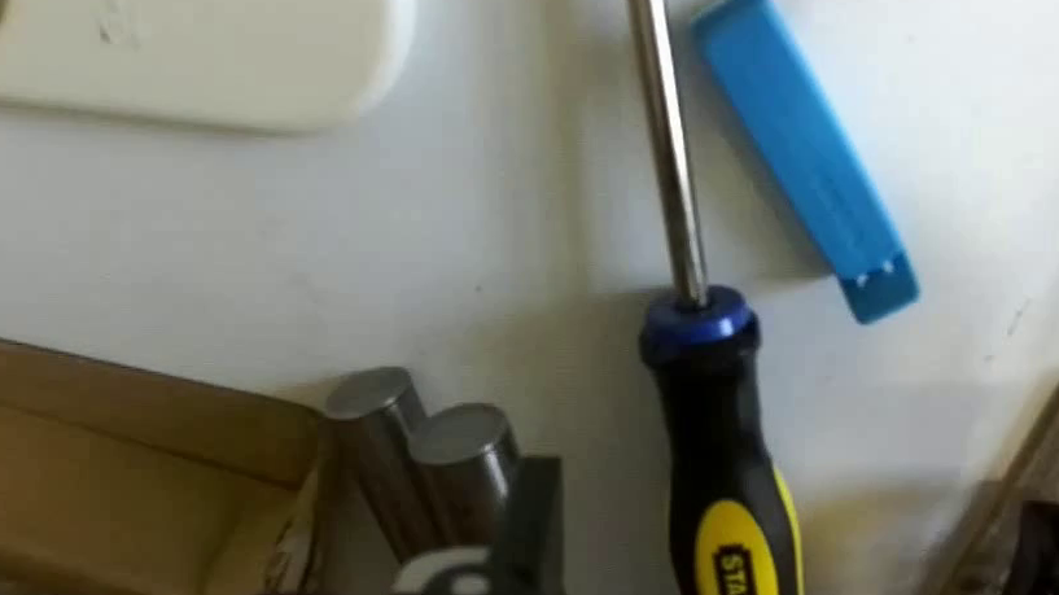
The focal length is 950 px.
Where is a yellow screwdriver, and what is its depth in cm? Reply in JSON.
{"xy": [736, 541], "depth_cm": 18.4}
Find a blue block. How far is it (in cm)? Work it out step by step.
Position in the image: (804, 153)
Opposite edges: (719, 0), (894, 313)
Span in the image = √((894 − 719)² + (313 − 0)²) = 359 px
Physical span ≈ 6.1 cm
Distance from the camera = focal length × physical span / span in the image = 950 × 6.1 / 359 = 16.1 cm
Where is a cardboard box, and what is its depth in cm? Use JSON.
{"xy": [58, 450], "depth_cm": 19.6}
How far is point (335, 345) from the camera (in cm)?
19.6
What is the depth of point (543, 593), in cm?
12.6
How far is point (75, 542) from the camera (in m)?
0.178
